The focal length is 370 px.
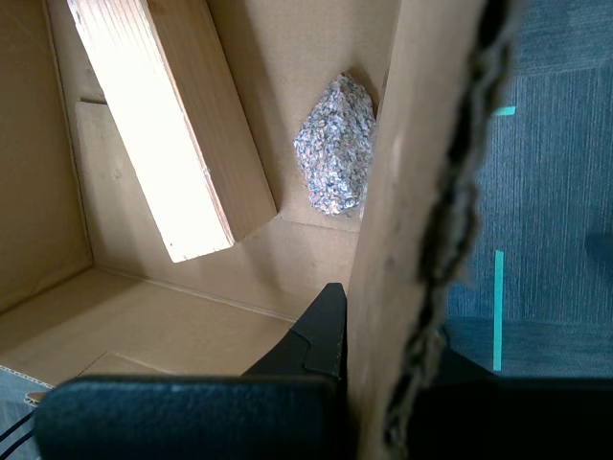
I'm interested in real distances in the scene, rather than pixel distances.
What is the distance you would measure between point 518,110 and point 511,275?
100mm

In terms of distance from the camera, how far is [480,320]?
0.813 feet

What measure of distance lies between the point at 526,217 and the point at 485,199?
0.025m

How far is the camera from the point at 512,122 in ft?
0.685

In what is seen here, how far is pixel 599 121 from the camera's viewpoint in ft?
0.643

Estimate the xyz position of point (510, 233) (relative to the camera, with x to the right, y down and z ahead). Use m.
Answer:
(0.121, 0.000, 0.225)

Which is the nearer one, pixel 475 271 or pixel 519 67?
pixel 519 67

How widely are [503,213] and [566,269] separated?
50 mm

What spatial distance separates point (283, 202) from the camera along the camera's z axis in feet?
0.740

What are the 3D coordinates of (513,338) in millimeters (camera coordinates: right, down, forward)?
(133, 69, 242)

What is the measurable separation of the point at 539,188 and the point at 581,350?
0.107 metres

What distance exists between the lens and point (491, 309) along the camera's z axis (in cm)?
24.3

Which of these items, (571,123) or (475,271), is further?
(475,271)

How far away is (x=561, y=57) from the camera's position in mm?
193

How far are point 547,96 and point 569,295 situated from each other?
0.390 feet

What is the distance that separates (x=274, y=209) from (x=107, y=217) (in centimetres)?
14.1

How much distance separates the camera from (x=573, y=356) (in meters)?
0.232

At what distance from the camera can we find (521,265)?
0.228m

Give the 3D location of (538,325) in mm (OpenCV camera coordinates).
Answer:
(145, 59, 234)

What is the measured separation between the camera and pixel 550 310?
0.752 feet
